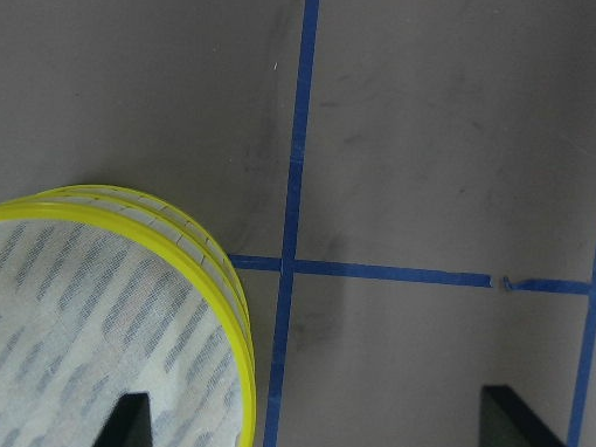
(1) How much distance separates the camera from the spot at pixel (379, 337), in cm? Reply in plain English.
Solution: The spot at pixel (379, 337) has a depth from the camera of 41.7 cm.
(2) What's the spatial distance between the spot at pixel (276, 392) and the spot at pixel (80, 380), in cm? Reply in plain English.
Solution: The direct distance between the spot at pixel (276, 392) and the spot at pixel (80, 380) works out to 15.5 cm.
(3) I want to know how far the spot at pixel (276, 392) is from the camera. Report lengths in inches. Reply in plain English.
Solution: In this image, the depth of the spot at pixel (276, 392) is roughly 16.4 in.
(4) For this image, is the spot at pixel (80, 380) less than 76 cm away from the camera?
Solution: Yep.
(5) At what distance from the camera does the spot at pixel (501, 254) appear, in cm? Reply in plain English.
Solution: The distance between the lens and the spot at pixel (501, 254) is 41.7 cm.
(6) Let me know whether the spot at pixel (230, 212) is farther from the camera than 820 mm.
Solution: Nope.
